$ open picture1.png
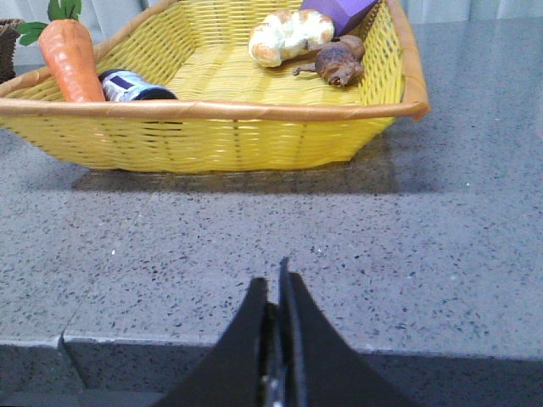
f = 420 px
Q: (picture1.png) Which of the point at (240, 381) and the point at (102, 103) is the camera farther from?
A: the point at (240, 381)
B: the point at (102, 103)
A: B
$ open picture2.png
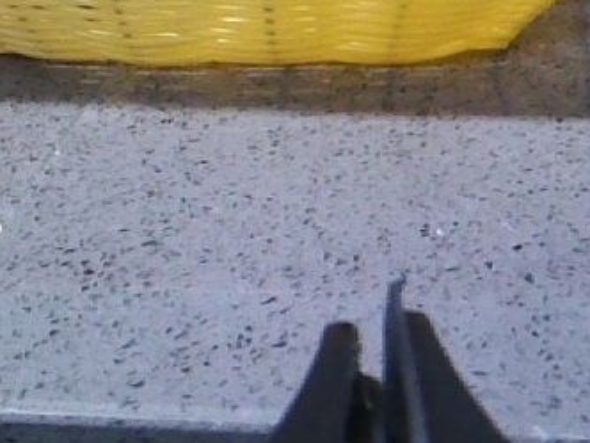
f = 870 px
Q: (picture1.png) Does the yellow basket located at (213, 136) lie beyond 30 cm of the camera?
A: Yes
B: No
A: B
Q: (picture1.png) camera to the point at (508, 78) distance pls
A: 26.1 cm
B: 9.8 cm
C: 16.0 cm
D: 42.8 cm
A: D
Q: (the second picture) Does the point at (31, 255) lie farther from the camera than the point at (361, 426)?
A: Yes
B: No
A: A
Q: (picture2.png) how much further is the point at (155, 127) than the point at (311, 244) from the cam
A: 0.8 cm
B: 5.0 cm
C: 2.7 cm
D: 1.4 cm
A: B
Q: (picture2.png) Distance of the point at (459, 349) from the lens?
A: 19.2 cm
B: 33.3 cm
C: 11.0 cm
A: A
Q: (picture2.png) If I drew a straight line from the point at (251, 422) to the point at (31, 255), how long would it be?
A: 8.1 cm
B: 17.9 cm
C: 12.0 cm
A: A
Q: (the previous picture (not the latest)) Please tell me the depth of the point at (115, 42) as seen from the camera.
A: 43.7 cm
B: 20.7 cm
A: A
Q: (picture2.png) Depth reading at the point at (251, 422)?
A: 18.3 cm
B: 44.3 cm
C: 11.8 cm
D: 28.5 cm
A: A
